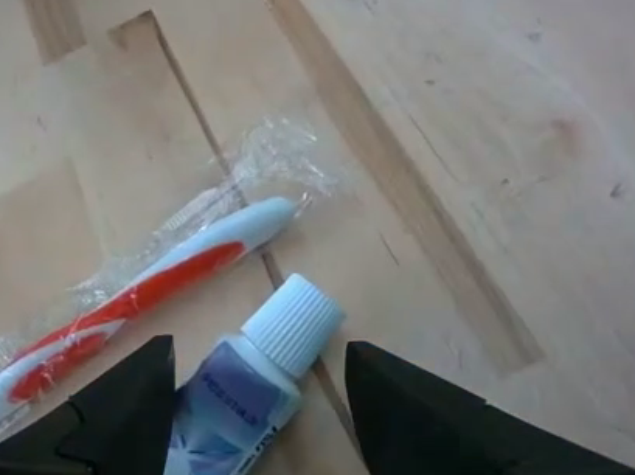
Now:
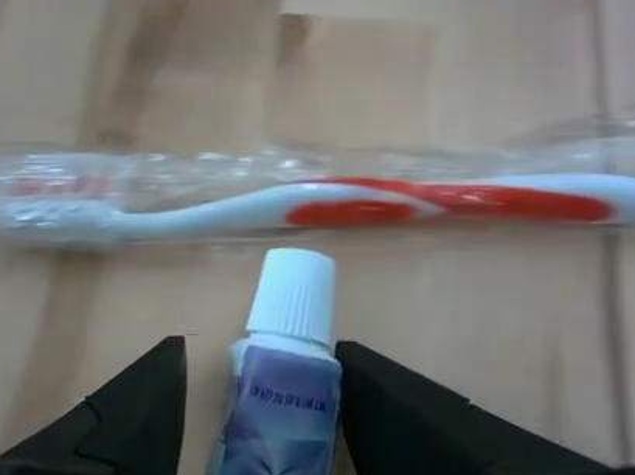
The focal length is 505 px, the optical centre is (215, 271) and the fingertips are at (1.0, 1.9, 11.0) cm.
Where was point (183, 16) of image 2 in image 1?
out of view
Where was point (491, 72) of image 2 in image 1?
[124, 170]
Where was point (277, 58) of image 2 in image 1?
out of view
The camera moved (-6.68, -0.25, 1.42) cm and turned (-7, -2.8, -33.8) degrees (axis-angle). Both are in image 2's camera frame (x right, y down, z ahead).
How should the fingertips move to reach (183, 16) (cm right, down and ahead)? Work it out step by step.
Match in image 1: out of view, so can't triangulate
Depth ≈ 15.2 cm
Right of the camera = (x − centre x) × depth ÷ focal length = (183 − 215) × 15.2 ÷ 505 = -1.0 cm
Down from the camera = (y − centre y) × depth ÷ focal length = (16 − 271) × 15.2 ÷ 505 = -7.7 cm
Offset = (right, down, depth) − fingertips = (-1.0, -7.7, 15.2) − (1.0, 1.9, 11.0) = (-2.0, -9.6, 4.2) cm
Is that point where the fingertips would close? no
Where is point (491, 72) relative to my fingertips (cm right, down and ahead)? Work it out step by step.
Match in image 1: (124, 170)
Lens distortion: small
Corrected for the turn = (124, 170) rotated by (7, 2.8, 33.8) degrees = (237, 80)
Disparity in x = 237 − 491 = -254 px
Pixels from centre = 237 − 215 = 22 px
Depth = (focal length × move right − pixels from centre × move ahead) ÷ disparity = (505 × (-6.68) − 22 × 1.42) ÷ (-254) = (-3373.4 − 31.24) ÷ (-254) = -3404.64 ÷ (-254) = 13.4 cm
Right of the camera = (x − centre x) × depth ÷ focal length = (491 − 215) × 13.4 ÷ 505 = 7.3 cm
Down from the camera = (y − centre y) × depth ÷ focal length = (72 − 271) × 13.4 ÷ 505 = -5.3 cm
Offset = (right, down, depth) − fingertips = (7.3, -5.3, 13.4) − (1.0, 1.9, 11.0) = (6.3, -7.2, 2.4) cm
Is that point where the fingertips would close? no
